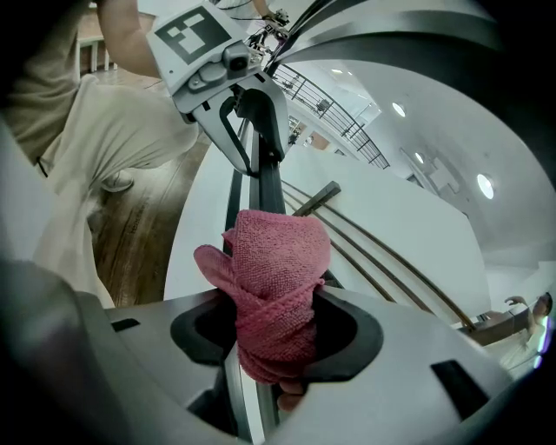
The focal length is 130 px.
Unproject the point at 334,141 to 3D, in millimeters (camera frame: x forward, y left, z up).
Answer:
(4697, -2459, 3220)

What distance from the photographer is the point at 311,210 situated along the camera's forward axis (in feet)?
7.443

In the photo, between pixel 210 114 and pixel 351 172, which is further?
pixel 351 172

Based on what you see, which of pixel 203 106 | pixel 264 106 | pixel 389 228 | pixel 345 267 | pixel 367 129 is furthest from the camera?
pixel 367 129

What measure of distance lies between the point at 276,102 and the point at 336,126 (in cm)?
630.7

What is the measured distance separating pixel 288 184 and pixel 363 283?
2623 millimetres

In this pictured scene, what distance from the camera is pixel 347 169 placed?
71.11 inches

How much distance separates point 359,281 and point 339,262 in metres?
0.360

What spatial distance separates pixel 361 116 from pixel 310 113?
119.67 inches

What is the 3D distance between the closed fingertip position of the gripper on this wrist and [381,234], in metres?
1.615

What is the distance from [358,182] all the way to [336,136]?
429.4 centimetres

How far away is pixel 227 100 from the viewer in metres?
0.116

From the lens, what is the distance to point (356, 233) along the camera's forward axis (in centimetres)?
147.7

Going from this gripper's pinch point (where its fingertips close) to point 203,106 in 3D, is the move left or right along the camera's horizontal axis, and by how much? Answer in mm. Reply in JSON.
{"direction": "left", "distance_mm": 71}

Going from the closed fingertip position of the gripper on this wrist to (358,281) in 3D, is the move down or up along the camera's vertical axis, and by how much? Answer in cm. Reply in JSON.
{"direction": "down", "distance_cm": 66.1}

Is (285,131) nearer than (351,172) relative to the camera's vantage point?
Yes

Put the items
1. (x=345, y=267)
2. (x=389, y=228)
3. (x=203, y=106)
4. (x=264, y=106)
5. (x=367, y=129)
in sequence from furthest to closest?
(x=367, y=129), (x=345, y=267), (x=389, y=228), (x=264, y=106), (x=203, y=106)

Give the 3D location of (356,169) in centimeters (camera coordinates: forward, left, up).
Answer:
(166.6, -117.9, 71.4)

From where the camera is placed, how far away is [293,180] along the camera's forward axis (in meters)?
3.108

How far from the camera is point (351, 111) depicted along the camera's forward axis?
4677mm

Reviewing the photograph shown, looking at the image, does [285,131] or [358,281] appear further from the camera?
[358,281]

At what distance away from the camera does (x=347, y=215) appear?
1.658 meters

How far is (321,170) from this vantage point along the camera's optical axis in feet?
7.602

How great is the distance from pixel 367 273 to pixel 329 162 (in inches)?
74.82

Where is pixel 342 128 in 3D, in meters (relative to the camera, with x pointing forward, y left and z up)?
(4.527, -2.836, 3.831)

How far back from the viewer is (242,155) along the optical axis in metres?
0.145

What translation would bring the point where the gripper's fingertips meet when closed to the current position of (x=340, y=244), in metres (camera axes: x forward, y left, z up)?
(1.522, -0.882, -0.290)
